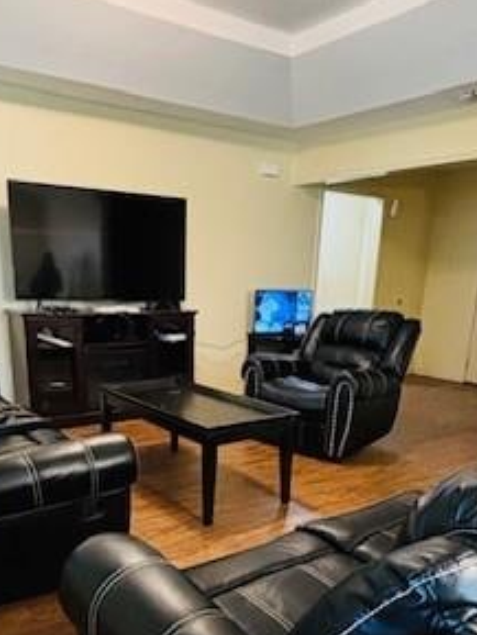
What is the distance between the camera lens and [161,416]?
117 inches

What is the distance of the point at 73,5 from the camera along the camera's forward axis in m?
3.87

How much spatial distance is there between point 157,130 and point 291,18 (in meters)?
1.34

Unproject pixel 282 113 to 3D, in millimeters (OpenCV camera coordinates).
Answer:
(343, -1576, 5266)

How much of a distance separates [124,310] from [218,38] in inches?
78.2

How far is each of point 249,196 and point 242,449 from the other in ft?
8.97

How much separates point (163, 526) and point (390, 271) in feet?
18.3

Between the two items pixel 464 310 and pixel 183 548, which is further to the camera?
pixel 464 310

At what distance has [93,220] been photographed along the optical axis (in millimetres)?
4668

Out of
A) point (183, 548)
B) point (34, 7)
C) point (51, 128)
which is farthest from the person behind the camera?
point (51, 128)

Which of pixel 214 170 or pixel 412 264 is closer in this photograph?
pixel 214 170

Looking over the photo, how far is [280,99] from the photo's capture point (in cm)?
515

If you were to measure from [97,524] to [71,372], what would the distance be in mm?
2484

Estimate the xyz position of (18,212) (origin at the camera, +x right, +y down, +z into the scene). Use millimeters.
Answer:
(-1587, -692, 4337)

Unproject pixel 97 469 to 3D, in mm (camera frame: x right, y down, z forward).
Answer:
(-517, 565, 2014)

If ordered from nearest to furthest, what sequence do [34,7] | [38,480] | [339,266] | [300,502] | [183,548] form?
[38,480]
[183,548]
[300,502]
[34,7]
[339,266]

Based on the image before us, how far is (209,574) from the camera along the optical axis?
1399 millimetres

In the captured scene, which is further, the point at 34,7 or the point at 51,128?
the point at 51,128

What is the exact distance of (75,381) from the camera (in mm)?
4405

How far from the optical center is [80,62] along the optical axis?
4220mm

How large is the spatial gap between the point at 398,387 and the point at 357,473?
806mm

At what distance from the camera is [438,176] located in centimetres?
767

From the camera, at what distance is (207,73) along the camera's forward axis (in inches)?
184
